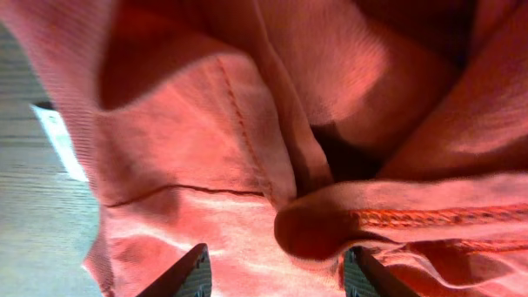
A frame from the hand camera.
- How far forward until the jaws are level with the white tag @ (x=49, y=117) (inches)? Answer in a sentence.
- Along the gripper's pointing direction, the white tag @ (x=49, y=117) lies ahead of the fingertips by 0.8in.
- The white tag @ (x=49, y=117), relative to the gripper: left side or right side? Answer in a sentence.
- Relative to the gripper, the white tag @ (x=49, y=117) is on the left.
